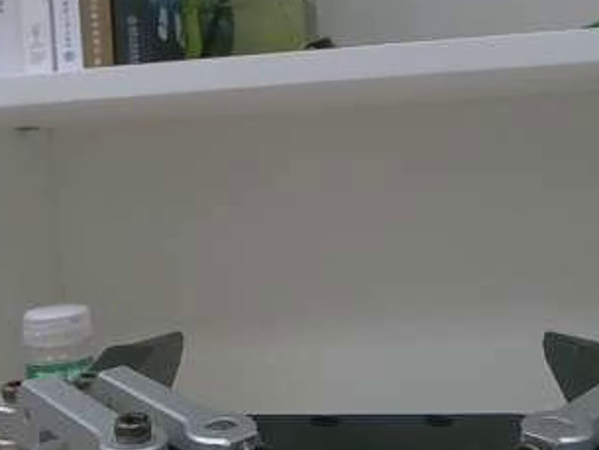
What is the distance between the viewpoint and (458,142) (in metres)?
0.64

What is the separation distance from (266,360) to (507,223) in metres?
0.24

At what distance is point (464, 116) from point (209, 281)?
26.1cm

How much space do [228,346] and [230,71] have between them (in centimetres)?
32.4

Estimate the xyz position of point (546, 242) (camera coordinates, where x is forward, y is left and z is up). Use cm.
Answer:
(63.6, -20.5, -1.4)

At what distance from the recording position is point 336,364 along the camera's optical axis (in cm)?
67.1

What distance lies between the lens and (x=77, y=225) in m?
0.69

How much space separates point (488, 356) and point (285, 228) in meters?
0.20

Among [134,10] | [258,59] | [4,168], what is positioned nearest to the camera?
[258,59]

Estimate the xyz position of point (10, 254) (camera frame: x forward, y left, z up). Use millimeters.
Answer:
(618, 228, -23)

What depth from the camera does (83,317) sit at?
484mm

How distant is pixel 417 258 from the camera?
653 mm

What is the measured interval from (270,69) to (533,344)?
1.186 feet

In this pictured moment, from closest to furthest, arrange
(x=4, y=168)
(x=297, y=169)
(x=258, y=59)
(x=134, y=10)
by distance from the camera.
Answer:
(x=258, y=59), (x=134, y=10), (x=4, y=168), (x=297, y=169)

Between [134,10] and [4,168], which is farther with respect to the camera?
[4,168]

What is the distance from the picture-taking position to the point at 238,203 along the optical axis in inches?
26.38

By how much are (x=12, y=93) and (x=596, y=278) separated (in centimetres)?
46.7

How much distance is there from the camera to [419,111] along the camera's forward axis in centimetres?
63.8

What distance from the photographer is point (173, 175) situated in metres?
0.68

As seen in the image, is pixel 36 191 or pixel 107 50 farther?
pixel 36 191

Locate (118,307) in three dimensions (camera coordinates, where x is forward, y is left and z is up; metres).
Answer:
(0.695, 0.160, -0.072)

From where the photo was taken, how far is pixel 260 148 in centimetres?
66.2

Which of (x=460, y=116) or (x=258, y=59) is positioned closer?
(x=258, y=59)
